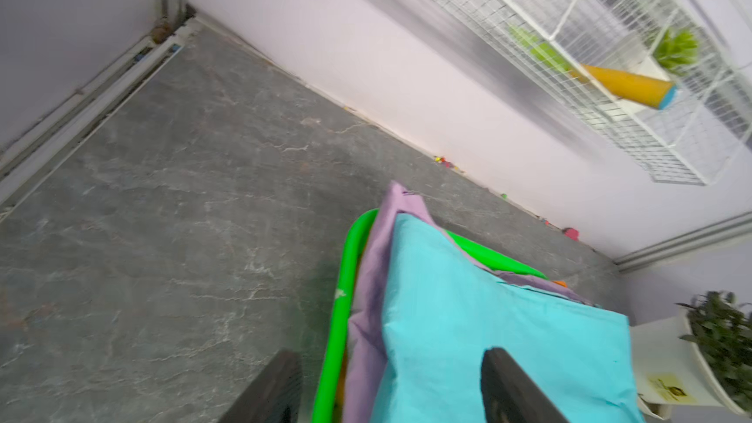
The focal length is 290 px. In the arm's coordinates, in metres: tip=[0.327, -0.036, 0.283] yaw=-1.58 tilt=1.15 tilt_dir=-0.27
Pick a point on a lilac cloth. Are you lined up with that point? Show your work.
Lilac cloth: at (367, 350)
Going straight down, the gripper lands at: (245, 399)
Offset right in the picture ≈ 0.075 m
Offset up in the picture ≈ 0.032 m
Picture right, in the arm's axes = (cos(yaw), sin(yaw)) = (cos(-1.58), sin(-1.58)) = (-0.009, -1.000)
Picture up, in the arm's axes = (-sin(yaw), cos(yaw)) = (1.000, -0.009)
Move = offset right · picture right + offset up · picture up = 0.075 · (-0.009, -1.000) + 0.032 · (1.000, -0.009) = (0.031, -0.075) m
New position = tip + move = (0.327, -0.036) + (0.031, -0.075) = (0.358, -0.111) m
Distance to move = √(0.031² + (-0.075)²) = 0.081 m
Lined up (within 0.02 m)? 0.081 ≥ 0.02, so no
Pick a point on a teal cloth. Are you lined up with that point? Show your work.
Teal cloth: at (454, 312)
Going straight down, the gripper lands at: (245, 399)
Offset right in the picture ≈ 0.161 m
Offset up in the picture ≈ 0.068 m
Picture right, in the arm's axes = (cos(yaw), sin(yaw)) = (cos(-1.58), sin(-1.58)) = (-0.009, -1.000)
Picture up, in the arm's axes = (-sin(yaw), cos(yaw)) = (1.000, -0.009)
Move = offset right · picture right + offset up · picture up = 0.161 · (-0.009, -1.000) + 0.068 · (1.000, -0.009) = (0.067, -0.162) m
New position = tip + move = (0.327, -0.036) + (0.067, -0.162) = (0.394, -0.198) m
Distance to move = √(0.067² + (-0.162)²) = 0.175 m
Lined up (within 0.02 m)? 0.175 ≥ 0.02, so no
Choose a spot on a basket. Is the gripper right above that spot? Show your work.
Basket: at (500, 263)
Going straight down, the gripper lands at: (245, 399)
Offset right in the picture ≈ 0.291 m
Offset up in the picture ≈ 0.157 m
Picture right, in the arm's axes = (cos(yaw), sin(yaw)) = (cos(-1.58), sin(-1.58)) = (-0.009, -1.000)
Picture up, in the arm's axes = (-sin(yaw), cos(yaw)) = (1.000, -0.009)
Move = offset right · picture right + offset up · picture up = 0.291 · (-0.009, -1.000) + 0.157 · (1.000, -0.009) = (0.154, -0.292) m
New position = tip + move = (0.327, -0.036) + (0.154, -0.292) = (0.481, -0.328) m
Distance to move = √(0.154² + (-0.292)²) = 0.330 m
Lined up (within 0.02 m)? 0.330 ≥ 0.02, so no
